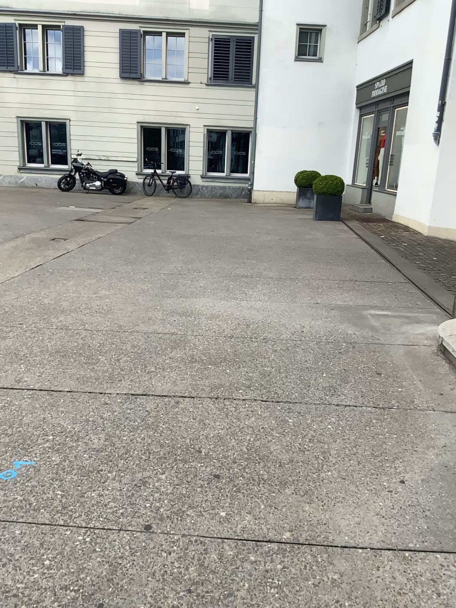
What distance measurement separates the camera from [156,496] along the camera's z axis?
84.6 inches

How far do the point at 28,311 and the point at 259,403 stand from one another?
2.49m

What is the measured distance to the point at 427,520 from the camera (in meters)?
2.05

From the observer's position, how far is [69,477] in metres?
2.25

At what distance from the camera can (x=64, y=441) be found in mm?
2518

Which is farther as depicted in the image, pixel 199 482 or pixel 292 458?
pixel 292 458

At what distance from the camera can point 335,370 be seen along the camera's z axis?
3488 millimetres

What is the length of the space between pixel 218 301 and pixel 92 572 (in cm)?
332

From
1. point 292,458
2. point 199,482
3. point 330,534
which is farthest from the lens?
point 292,458

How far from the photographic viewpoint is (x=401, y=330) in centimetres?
428

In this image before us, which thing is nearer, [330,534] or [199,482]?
[330,534]

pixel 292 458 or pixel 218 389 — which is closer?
pixel 292 458

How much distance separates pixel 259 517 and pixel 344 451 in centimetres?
66

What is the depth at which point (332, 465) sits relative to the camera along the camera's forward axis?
2.39 m

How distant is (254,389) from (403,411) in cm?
89

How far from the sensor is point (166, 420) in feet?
9.09

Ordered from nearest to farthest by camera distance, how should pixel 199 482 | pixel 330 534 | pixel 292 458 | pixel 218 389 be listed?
pixel 330 534 < pixel 199 482 < pixel 292 458 < pixel 218 389

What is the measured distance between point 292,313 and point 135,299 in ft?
4.93

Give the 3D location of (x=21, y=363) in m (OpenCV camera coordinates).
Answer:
(-1.40, 0.45, 3.45)

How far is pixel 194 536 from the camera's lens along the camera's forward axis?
1.93 metres

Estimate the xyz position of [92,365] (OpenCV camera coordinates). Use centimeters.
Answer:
(-91, 46, 343)

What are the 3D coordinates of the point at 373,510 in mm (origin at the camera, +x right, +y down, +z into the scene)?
(601, 879, 2088)

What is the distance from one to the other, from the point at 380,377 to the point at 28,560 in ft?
7.80
